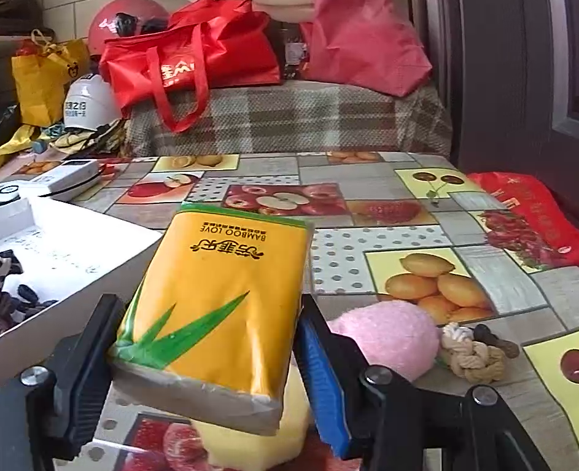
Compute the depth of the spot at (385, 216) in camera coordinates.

0.451 m.

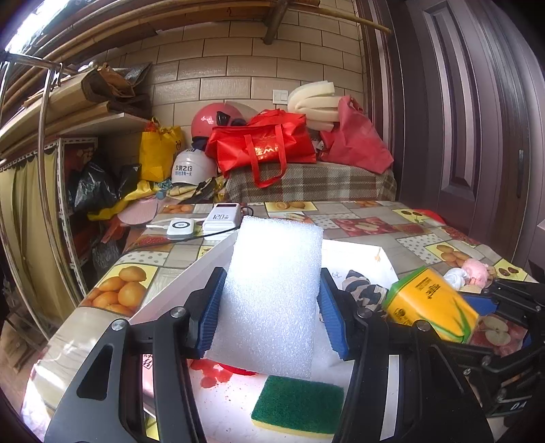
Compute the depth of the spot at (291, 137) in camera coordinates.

0.719 m.

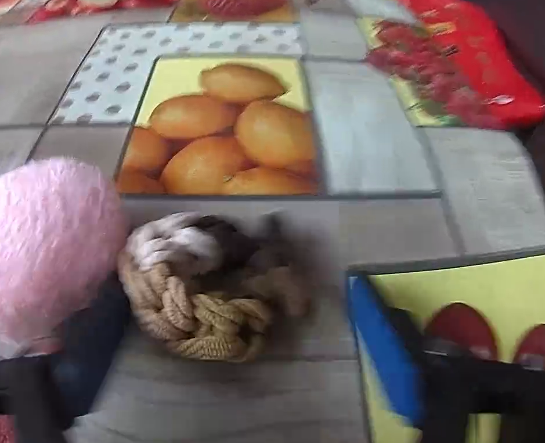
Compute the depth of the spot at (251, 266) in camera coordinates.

0.121 m.

